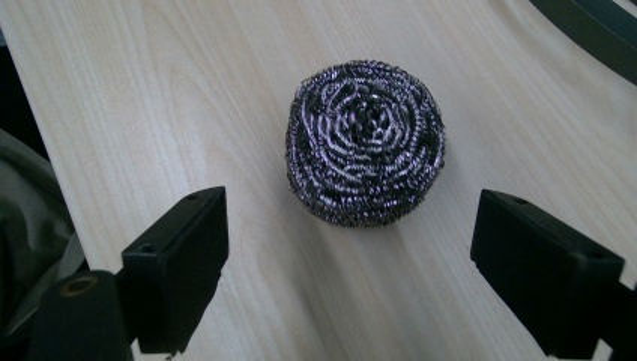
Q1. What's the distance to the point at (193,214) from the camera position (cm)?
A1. 7.8

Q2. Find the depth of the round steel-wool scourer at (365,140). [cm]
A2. 10.7

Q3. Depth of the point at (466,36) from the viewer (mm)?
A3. 154

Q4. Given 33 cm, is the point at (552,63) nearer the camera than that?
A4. yes

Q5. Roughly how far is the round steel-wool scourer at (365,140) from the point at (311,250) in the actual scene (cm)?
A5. 5.7

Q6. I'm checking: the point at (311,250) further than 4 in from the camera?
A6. yes

